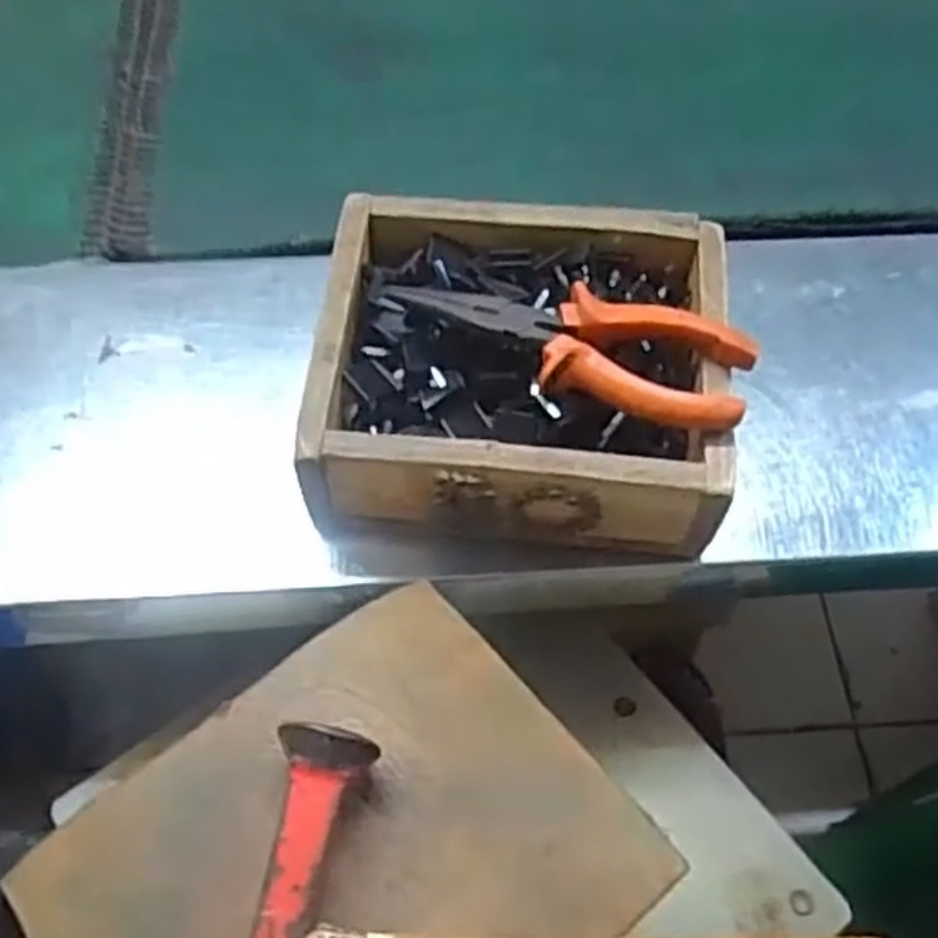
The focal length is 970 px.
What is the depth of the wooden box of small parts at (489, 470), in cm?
44.9
